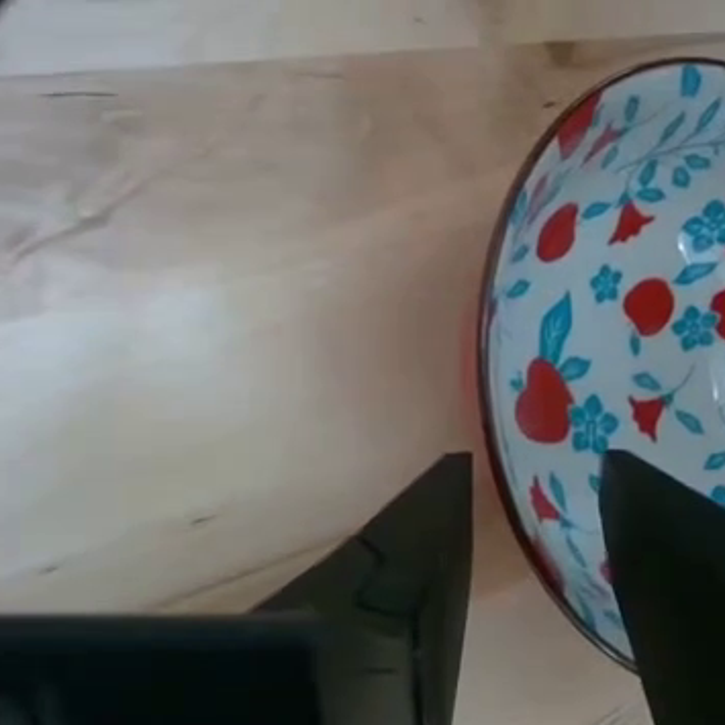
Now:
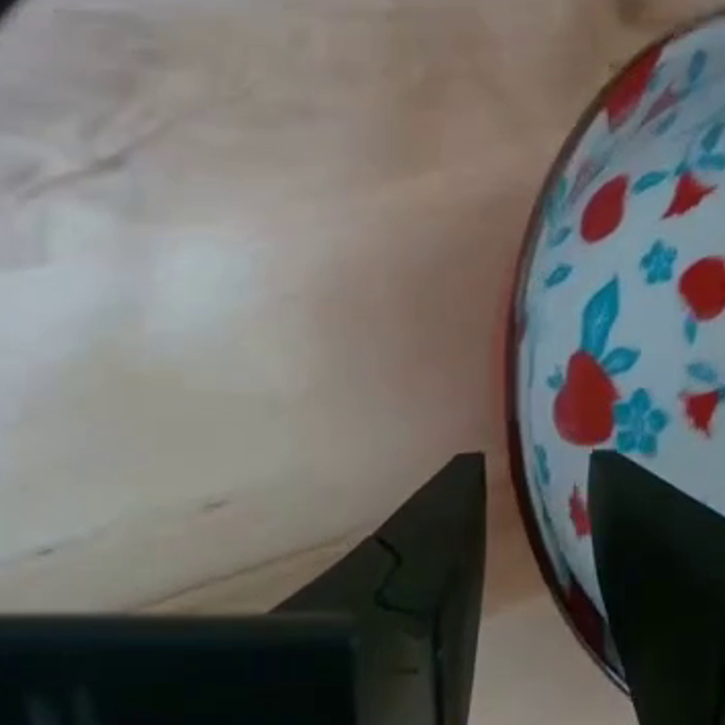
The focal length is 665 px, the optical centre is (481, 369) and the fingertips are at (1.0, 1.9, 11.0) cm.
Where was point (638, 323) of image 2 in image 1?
[589, 337]
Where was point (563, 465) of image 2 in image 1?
[528, 460]
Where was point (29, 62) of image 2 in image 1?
[16, 136]
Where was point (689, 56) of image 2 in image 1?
[624, 99]
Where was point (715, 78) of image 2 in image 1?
[647, 121]
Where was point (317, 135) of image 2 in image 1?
[281, 184]
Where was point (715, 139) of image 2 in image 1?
[650, 175]
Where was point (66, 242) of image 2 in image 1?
[59, 292]
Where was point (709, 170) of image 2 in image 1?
[647, 202]
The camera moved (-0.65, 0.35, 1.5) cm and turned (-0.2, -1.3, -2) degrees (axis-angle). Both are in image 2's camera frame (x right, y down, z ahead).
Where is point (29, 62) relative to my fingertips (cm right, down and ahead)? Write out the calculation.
Same point in image 1: (16, 136)
Lens distortion: small
With the camera's turn undone = (16, 136) rotated by (0.2, 1.3, 2) degrees = (46, 121)
Shift in y = 121 - 62 = 59 px
Pixels from centre = 121 - 369 = -248 px
Depth = (focal length × move down - pixels from centre × move ahead) / shift = (665 × 0.35 - (-248) × 1.5) / 59 = (232.75 - (-372)) / 59 = 604.75 / 59 = 10.2 cm
Right of the camera = (x - centre x) × depth / focal length = (29 - 481) × 10.2 / 665 = -6.9 cm
Down from the camera = (y - centre y) × depth / focal length = (62 - 369) × 10.2 / 665 = -4.7 cm
Offset = (right, down, depth) - fingertips = (-6.9, -4.7, 10.2) - (1.0, 1.9, 11.0) = (-7.9, -6.6, -0.8) cm
Would the fingertips close on that exact spot? no
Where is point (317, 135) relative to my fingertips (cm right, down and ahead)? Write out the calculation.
Same point in image 1: (281, 184)
Lens distortion: small
With the camera's turn undone = (281, 184) rotated by (0.2, 1.3, 2) degrees = (304, 176)
Shift in y = 176 - 135 = 41 px
Pixels from centre = 176 - 369 = -193 px
Depth = (focal length × move down - pixels from centre × move ahead) / shift = (665 × 0.35 - (-193) × 1.5) / 41 = (232.75 - (-289.5)) / 41 = 522.25 / 41 = 12.7 cm
Right of the camera = (x - centre x) × depth / focal length = (317 - 481) × 12.7 / 665 = -3.1 cm
Down from the camera = (y - centre y) × depth / focal length = (135 - 369) × 12.7 / 665 = -4.5 cm
Offset = (right, down, depth) - fingertips = (-3.1, -4.5, 12.7) - (1.0, 1.9, 11.0) = (-4.1, -6.4, 1.7) cm
Would the fingertips close on that exact spot? no
